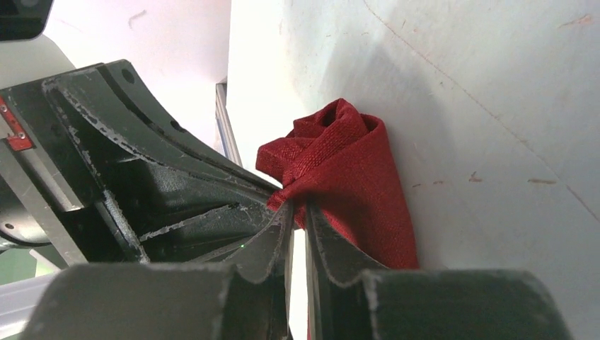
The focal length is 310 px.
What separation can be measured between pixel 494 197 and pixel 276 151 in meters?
0.082

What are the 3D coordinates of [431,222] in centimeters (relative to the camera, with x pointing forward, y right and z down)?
(11.6, 4.9, 2.0)

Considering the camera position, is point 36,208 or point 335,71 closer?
point 36,208

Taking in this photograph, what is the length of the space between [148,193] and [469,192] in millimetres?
140

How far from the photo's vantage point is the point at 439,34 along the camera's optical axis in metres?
0.101

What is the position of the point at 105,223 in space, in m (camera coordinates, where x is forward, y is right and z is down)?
(0.142, -0.093, 0.025)

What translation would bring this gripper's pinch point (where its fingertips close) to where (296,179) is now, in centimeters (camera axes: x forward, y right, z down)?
(-2.6, -0.1, -1.3)

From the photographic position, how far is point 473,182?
0.097 meters

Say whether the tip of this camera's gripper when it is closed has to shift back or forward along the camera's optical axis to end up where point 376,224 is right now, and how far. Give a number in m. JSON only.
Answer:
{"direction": "back", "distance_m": 0.033}

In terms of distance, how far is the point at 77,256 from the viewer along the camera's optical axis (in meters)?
0.134

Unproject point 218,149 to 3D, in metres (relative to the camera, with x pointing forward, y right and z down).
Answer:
(0.667, -0.184, -0.046)

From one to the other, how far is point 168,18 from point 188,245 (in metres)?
0.410

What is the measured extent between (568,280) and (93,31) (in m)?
0.552

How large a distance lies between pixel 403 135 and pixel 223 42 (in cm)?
46.3

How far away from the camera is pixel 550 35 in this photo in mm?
72

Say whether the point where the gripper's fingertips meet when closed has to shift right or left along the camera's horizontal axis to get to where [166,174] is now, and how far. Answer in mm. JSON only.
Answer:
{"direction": "left", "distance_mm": 63}

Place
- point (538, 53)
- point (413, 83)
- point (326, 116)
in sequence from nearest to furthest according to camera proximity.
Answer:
point (538, 53)
point (413, 83)
point (326, 116)

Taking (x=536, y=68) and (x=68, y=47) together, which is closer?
(x=536, y=68)

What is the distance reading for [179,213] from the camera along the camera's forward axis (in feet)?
0.509

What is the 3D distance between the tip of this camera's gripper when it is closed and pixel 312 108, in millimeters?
77

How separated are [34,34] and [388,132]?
16.7 cm

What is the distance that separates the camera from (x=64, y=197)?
12.3cm

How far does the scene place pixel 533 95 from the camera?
77mm

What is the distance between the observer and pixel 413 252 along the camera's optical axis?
121mm

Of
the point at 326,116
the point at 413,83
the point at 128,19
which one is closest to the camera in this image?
the point at 413,83

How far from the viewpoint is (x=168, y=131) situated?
5.92 inches

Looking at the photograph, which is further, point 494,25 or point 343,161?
point 343,161
